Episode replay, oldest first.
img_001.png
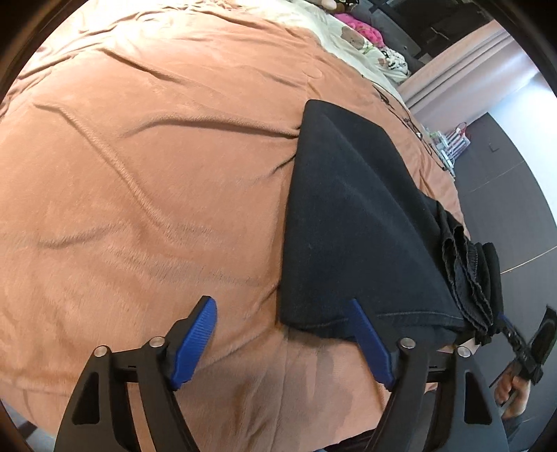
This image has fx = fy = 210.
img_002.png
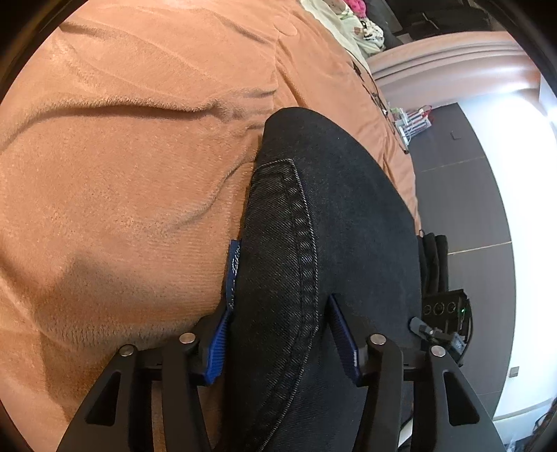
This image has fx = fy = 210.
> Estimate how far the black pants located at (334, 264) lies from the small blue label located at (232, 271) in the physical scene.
55 mm.
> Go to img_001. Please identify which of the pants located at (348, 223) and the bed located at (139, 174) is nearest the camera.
The bed.
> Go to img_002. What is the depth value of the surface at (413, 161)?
1450 mm.
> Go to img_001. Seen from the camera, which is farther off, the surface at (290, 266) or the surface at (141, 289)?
The surface at (290, 266).
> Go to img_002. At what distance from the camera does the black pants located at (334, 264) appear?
117 mm.
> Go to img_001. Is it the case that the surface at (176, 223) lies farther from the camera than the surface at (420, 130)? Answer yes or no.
No.
